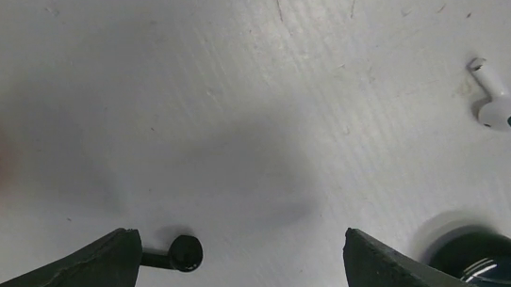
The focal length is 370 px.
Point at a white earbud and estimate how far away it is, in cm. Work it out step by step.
Position in the image: (498, 114)
Opposite edges: (479, 58), (502, 130)
Size in the image = √((502 − 479)² + (130 − 58)²) = 76 px
Real size ≈ 3.1 cm
Depth = focal length × real size ÷ size in the image = 370 × 3.1 ÷ 76 = 15.1 cm
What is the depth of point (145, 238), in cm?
16.8
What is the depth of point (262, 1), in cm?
13.4
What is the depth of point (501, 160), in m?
0.170
